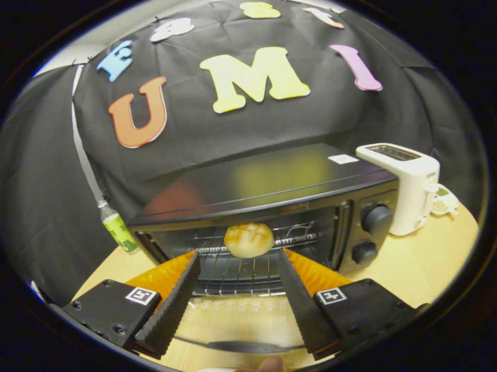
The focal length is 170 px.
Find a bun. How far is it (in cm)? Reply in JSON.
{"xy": [249, 239], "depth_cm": 21.2}
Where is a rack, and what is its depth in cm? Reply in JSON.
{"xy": [236, 271], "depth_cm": 25.0}
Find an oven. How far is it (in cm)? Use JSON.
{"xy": [267, 201], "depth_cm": 13.7}
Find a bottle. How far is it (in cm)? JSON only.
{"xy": [117, 227], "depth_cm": 35.4}
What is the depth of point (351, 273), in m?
0.18
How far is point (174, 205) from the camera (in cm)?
18.6
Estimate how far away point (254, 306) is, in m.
0.19
